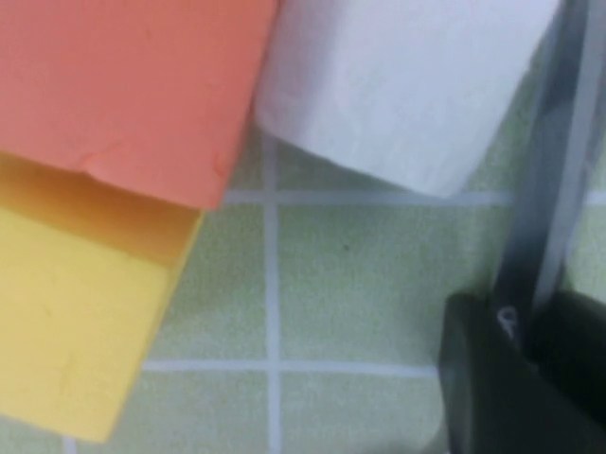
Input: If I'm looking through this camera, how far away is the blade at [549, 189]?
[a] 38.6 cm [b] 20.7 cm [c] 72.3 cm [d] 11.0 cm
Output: d
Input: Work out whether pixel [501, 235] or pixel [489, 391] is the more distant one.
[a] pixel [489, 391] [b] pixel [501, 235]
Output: b
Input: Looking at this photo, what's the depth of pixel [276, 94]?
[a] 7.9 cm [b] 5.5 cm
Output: a
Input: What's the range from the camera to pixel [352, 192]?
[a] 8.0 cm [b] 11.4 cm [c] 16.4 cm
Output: b
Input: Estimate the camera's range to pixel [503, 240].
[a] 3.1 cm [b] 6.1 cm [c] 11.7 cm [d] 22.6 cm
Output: c
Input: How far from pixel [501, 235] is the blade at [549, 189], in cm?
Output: 1.3 cm.
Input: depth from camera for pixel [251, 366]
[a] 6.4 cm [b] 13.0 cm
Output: b
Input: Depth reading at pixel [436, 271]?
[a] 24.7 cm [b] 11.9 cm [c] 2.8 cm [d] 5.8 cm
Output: b
